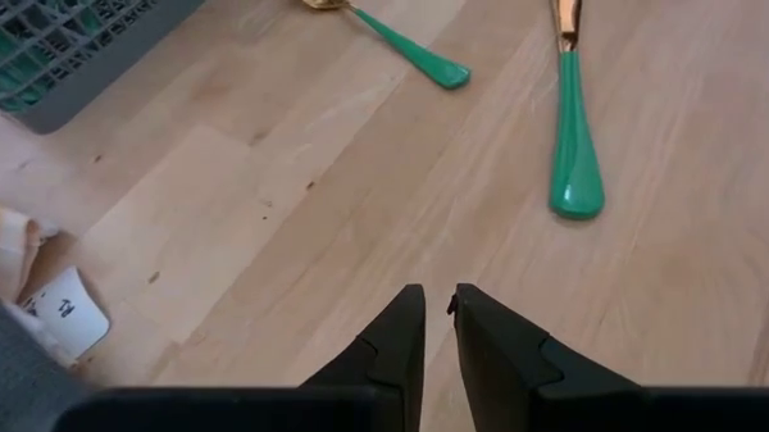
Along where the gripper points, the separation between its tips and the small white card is 7.0 cm.
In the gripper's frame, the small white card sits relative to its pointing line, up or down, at 4.1 cm down.
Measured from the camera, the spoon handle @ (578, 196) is 17.8 cm away.
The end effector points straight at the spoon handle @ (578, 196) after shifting 6.7 cm to the right and 1.0 cm up.
